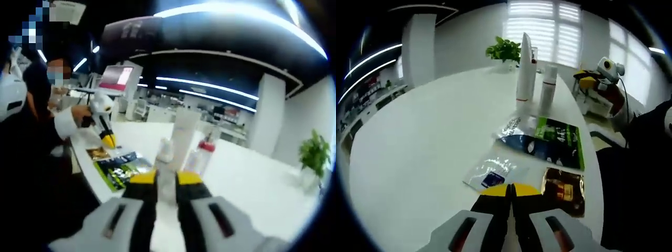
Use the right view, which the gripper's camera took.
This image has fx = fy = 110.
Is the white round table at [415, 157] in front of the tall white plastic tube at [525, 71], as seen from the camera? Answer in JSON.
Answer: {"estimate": true}
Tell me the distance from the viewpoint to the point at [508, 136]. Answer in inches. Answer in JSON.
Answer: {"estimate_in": 7.3}
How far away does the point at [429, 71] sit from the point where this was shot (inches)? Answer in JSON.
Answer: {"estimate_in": 72.3}
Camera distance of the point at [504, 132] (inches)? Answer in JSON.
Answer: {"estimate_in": 7.6}
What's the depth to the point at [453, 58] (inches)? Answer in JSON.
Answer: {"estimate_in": 90.4}
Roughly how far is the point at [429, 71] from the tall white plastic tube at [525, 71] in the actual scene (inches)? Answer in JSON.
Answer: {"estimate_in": 112.4}
